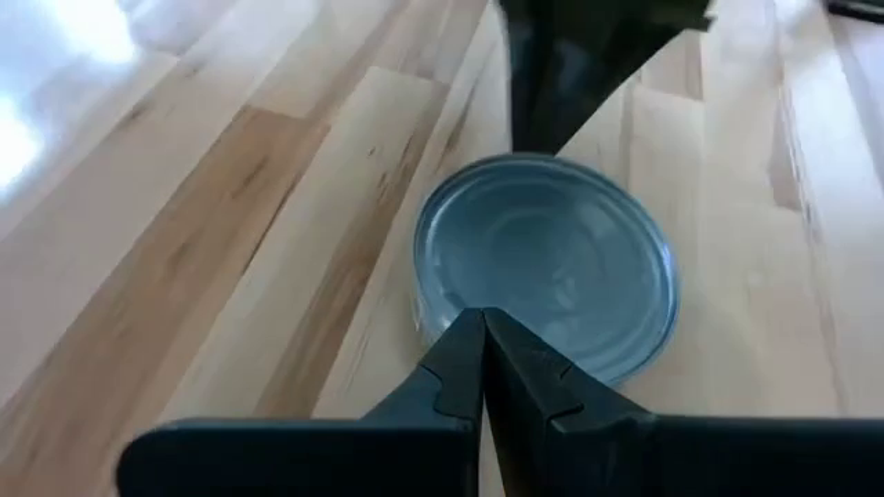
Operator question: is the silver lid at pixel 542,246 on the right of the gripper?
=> Yes
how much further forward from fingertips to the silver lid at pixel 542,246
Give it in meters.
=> Approx. 0.042 meters
